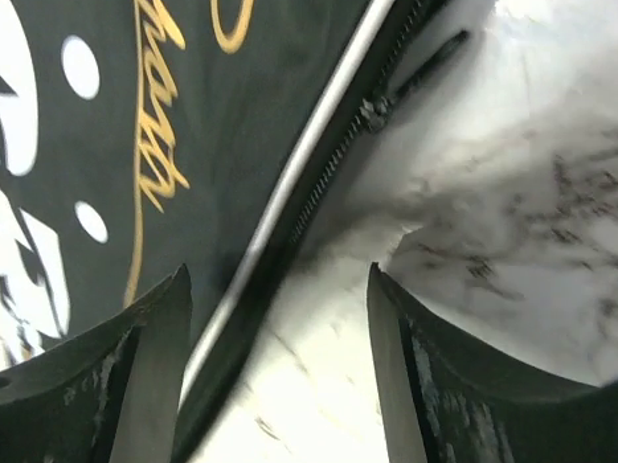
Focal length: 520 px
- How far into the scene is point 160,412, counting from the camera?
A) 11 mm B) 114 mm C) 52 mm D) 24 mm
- B
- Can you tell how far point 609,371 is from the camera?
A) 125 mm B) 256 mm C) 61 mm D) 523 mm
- A
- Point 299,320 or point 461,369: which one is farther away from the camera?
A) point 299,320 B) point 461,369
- A
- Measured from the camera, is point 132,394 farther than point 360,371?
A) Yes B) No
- B
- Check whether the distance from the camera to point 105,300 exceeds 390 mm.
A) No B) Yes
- A
